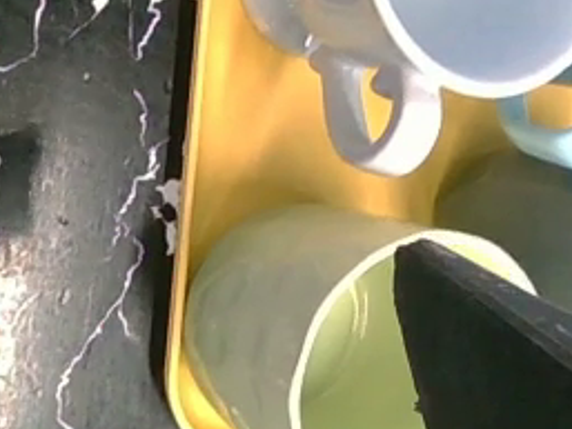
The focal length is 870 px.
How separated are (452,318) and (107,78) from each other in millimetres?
187

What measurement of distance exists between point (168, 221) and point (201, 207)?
0.041 ft

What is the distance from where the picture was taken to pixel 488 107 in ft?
1.177

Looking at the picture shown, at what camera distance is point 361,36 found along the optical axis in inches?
9.37

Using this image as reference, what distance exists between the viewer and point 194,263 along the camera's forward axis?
0.304m

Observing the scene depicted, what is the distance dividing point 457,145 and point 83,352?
16.6cm

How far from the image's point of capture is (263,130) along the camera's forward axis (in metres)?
0.312

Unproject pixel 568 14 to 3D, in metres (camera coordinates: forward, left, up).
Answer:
(0.256, -0.079, 0.057)

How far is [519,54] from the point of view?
0.252m

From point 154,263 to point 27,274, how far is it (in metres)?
0.045

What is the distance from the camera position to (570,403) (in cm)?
9.7

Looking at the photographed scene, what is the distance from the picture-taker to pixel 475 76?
0.779 feet

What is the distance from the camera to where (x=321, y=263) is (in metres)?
0.245

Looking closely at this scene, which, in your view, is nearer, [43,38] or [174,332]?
[43,38]

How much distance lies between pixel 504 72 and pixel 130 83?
0.121 metres

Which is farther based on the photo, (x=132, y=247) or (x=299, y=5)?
(x=132, y=247)

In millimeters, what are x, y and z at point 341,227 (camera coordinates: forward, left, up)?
(263, -15, -4)

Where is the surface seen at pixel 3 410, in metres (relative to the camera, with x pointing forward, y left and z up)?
(0.285, 0.094, -0.066)

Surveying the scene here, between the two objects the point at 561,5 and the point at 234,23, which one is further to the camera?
the point at 234,23

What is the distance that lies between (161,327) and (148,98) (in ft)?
0.266

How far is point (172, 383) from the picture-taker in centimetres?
29.7
